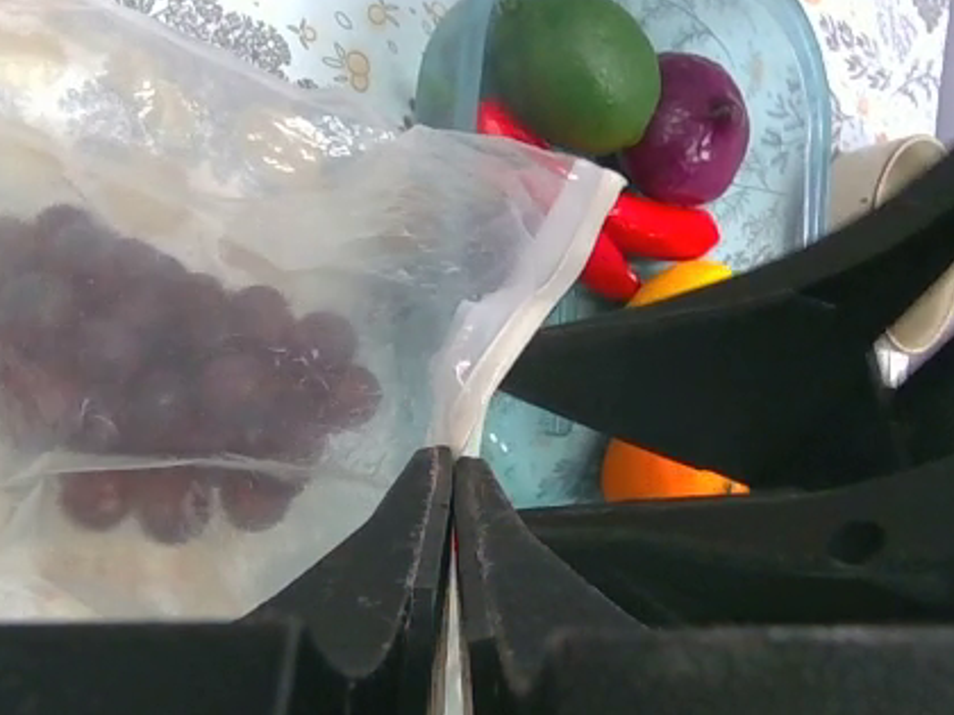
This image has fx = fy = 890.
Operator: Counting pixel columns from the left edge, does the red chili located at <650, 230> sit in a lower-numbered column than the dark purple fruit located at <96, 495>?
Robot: no
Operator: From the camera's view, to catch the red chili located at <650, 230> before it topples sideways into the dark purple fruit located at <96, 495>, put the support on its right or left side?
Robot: left
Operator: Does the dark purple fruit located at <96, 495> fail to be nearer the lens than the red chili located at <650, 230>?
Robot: no
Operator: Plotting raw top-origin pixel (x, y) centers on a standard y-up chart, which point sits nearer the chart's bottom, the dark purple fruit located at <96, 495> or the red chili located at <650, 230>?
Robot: the red chili
